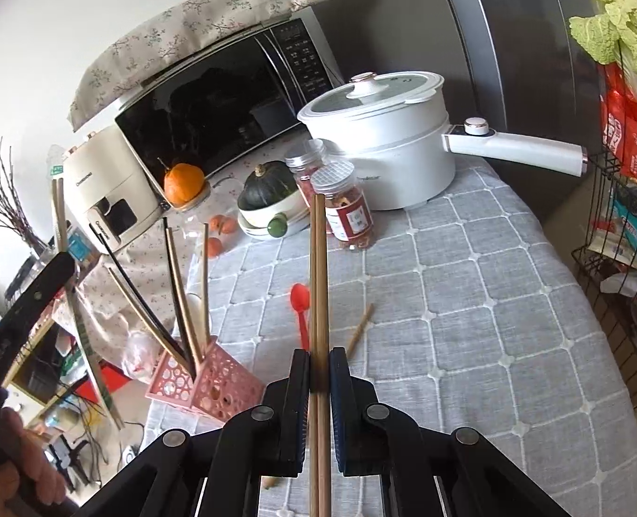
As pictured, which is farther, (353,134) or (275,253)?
(275,253)

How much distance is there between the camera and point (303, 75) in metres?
0.53

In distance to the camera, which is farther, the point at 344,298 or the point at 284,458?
the point at 344,298

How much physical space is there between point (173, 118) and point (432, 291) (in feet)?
1.82

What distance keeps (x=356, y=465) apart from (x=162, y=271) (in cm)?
73.0

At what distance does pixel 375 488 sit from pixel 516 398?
0.482 ft

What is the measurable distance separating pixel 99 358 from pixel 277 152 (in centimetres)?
82.5

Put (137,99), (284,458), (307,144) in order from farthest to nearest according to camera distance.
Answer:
(137,99) > (307,144) > (284,458)

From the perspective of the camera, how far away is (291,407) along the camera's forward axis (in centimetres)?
8.0

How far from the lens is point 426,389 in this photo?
234 millimetres

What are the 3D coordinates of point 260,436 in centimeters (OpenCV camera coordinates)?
(-1.6, 4.9, 6.7)

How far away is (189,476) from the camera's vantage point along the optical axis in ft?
0.18

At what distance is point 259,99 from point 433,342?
0.55 meters

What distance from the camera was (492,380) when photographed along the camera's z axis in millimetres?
211

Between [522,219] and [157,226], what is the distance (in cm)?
73.3

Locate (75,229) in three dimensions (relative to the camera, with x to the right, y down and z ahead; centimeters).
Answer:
(-65.2, -9.7, 57.0)

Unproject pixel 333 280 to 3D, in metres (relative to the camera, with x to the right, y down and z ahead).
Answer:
(0.020, 0.029, 0.382)

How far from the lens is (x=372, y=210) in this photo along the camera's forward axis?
0.43m

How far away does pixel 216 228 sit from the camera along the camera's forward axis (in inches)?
22.36

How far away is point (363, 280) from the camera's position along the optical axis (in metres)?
0.36

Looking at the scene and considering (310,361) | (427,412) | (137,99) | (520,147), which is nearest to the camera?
(310,361)

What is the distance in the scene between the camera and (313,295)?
0.13 meters
